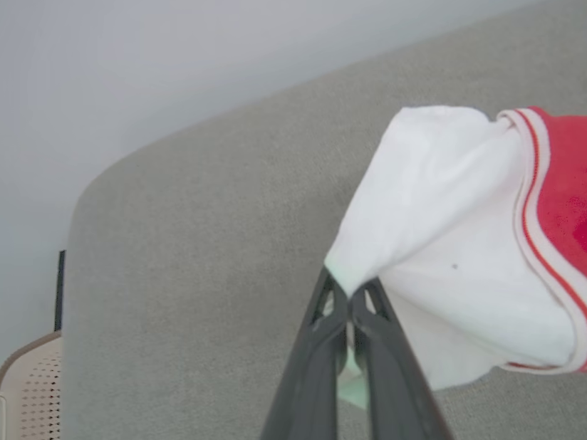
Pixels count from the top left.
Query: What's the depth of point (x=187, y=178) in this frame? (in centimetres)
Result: Roughly 41.9 centimetres
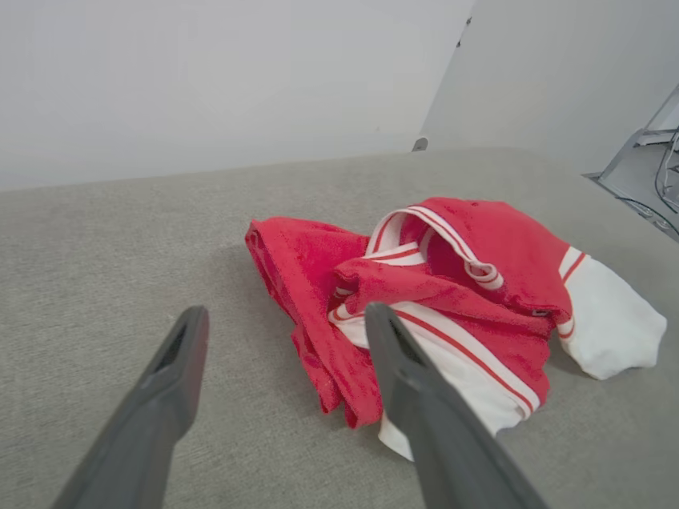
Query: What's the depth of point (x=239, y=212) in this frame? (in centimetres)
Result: Roughly 34.3 centimetres
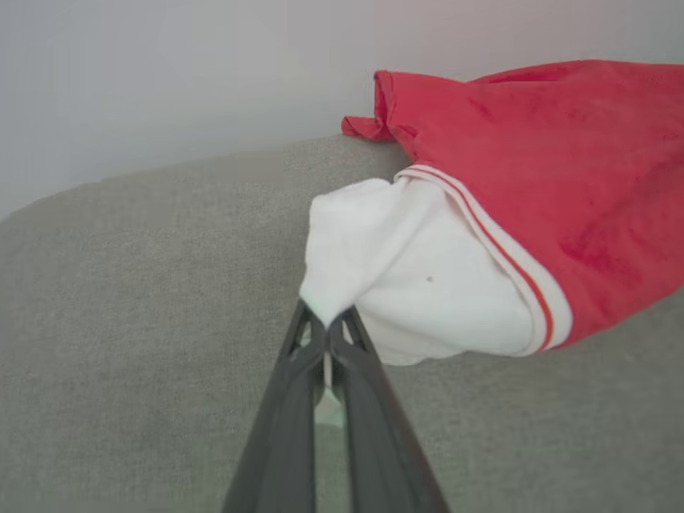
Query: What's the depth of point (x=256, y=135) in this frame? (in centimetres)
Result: Roughly 42.0 centimetres
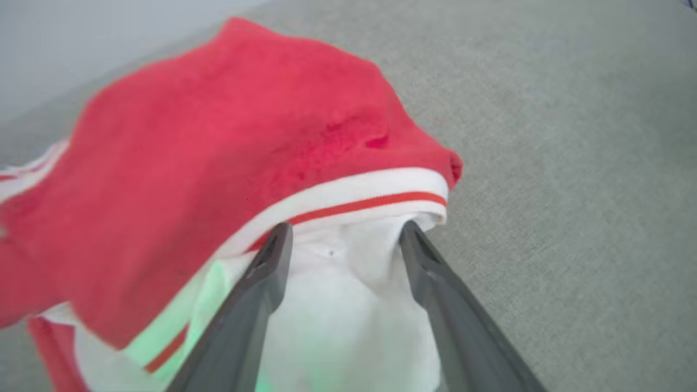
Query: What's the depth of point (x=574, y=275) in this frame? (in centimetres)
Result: Roughly 15.8 centimetres
